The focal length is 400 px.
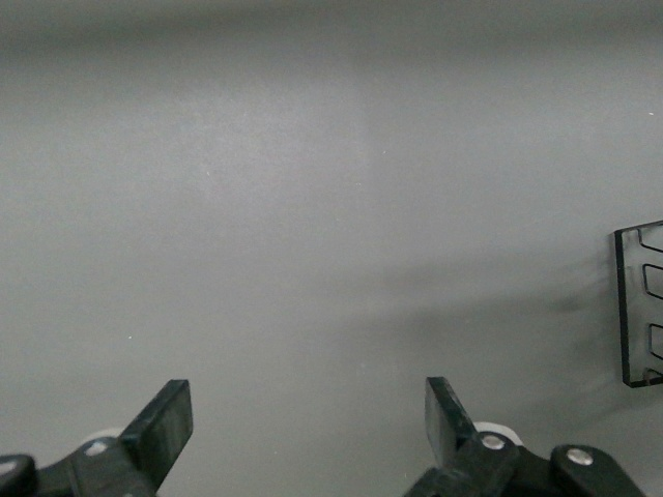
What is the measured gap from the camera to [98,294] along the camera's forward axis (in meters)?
0.543

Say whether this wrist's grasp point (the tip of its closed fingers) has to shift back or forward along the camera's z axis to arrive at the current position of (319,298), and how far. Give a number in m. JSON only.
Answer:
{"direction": "forward", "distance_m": 0.382}

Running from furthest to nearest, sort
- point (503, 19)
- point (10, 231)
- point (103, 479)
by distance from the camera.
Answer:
point (10, 231) → point (503, 19) → point (103, 479)

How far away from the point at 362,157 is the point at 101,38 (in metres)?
0.357

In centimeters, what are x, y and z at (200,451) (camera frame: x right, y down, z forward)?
(-19.5, 28.9, 57.9)

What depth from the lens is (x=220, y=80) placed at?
1.651 ft

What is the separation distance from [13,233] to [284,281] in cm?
36.5

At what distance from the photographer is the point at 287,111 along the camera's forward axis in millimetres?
510

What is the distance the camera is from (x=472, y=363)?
562 millimetres

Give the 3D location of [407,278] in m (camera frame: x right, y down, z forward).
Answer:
(0.098, 0.034, 0.543)

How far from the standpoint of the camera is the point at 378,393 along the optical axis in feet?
1.862

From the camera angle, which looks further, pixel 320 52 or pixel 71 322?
pixel 71 322

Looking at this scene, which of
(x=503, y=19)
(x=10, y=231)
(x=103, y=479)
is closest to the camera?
(x=103, y=479)

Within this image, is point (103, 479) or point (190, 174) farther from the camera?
point (190, 174)

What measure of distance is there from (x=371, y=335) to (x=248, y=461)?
260 mm

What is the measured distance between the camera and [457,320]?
55.3 centimetres

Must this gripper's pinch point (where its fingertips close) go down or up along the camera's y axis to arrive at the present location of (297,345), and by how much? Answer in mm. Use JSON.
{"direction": "down", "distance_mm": 66}

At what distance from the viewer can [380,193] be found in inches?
20.72

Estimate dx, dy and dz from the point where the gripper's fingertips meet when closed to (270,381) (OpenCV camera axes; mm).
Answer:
(-79, 119, 400)

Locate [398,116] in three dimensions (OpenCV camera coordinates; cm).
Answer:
(8.1, -17.4, 51.2)

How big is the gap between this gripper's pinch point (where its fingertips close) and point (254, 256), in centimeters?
39.0

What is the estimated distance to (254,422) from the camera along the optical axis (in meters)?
0.573

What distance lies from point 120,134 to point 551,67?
1.824 ft

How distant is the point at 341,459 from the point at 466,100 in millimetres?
525

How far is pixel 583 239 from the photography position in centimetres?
53.8

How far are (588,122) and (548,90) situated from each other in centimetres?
6.8

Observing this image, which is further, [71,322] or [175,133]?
[71,322]
